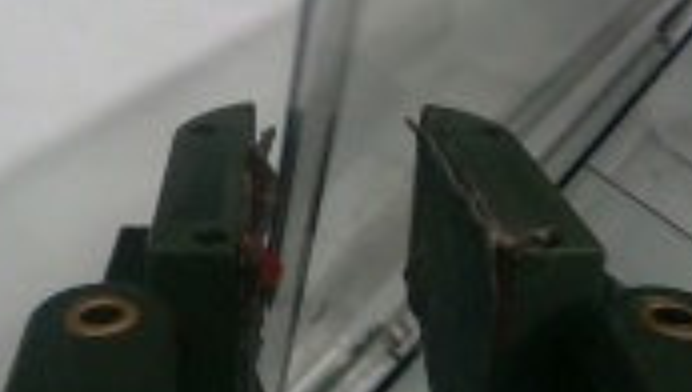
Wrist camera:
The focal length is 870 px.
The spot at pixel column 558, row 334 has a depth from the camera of 76 mm.
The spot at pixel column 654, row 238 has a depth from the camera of 237 mm.
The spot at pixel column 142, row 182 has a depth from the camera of 204 mm.
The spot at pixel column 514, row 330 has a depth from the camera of 76 mm.
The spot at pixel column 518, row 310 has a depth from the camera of 76 mm.
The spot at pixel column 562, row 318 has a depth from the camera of 76 mm.
